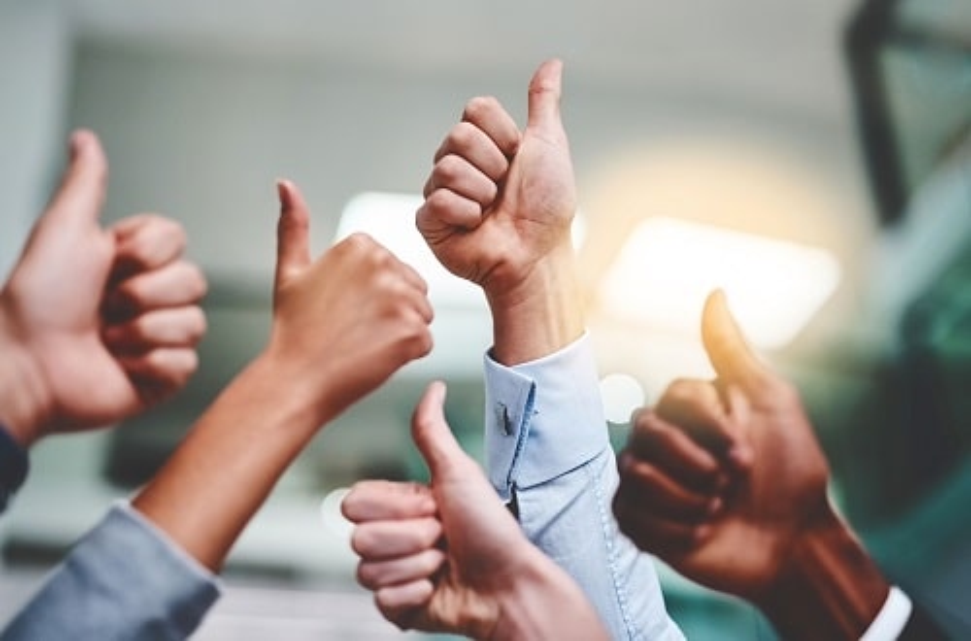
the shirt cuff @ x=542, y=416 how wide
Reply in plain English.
About 105 millimeters, judging by the image.

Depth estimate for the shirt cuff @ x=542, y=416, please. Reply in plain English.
About 924 millimeters from the camera.

